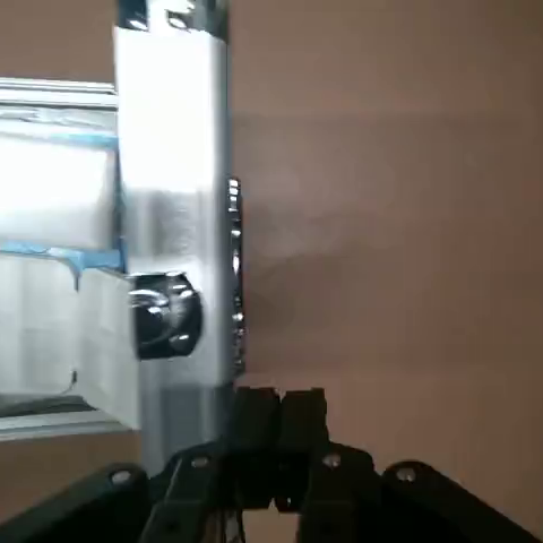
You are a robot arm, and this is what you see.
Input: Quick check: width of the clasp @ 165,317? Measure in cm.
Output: About 2.5 cm.
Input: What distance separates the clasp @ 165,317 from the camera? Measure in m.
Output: Roughly 0.163 m from the viewpoint.
